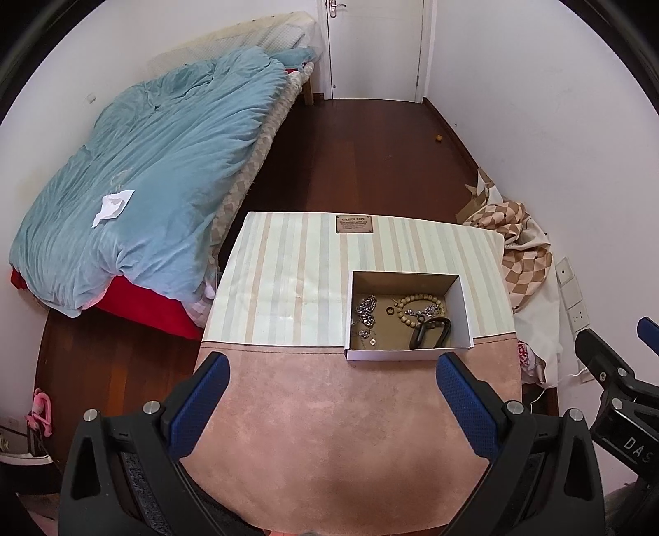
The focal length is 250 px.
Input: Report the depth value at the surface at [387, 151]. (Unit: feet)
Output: about 4.7 feet
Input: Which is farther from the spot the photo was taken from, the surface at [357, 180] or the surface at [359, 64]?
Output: the surface at [359, 64]
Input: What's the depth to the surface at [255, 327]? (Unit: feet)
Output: about 1.4 feet
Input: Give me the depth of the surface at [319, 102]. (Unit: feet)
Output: about 6.2 feet
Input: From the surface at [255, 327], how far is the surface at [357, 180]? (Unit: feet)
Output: about 3.6 feet
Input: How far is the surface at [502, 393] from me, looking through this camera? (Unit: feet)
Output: about 1.1 feet
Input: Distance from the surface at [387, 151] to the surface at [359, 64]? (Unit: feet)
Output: about 3.6 feet
